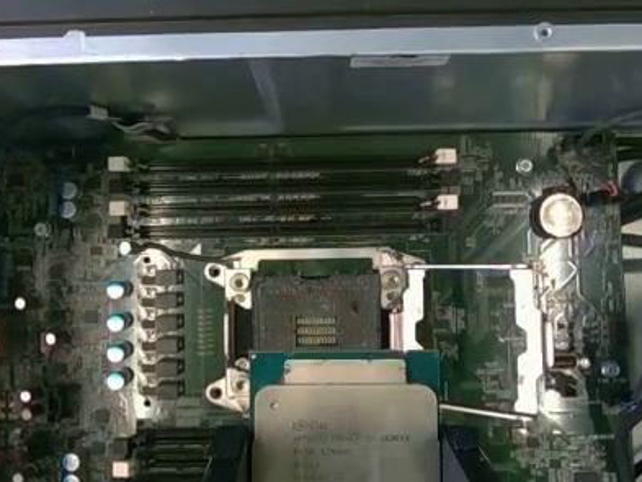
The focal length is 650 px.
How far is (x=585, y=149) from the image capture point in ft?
1.00

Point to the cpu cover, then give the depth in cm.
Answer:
(487, 334), 30.4 cm

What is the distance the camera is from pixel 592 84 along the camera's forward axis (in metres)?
0.23

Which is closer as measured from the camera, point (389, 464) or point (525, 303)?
point (389, 464)

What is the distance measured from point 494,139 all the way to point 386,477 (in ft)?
0.64

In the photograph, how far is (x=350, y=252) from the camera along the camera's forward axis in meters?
0.30

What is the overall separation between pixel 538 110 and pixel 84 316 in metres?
0.22

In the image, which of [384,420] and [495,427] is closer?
[384,420]

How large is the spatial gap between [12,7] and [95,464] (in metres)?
0.22

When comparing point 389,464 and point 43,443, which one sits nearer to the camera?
point 389,464

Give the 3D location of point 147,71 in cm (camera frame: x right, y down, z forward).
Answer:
(-5.7, -5.6, 20.9)

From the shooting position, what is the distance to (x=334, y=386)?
0.16 metres

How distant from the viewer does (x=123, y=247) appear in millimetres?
298

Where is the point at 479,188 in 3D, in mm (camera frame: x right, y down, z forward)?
(74, -25, 305)

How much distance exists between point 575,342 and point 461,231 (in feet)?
0.24

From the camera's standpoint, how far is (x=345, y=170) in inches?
11.94

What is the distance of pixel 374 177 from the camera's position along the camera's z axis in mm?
303

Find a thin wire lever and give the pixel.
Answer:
[472,410]

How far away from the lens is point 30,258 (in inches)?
11.93
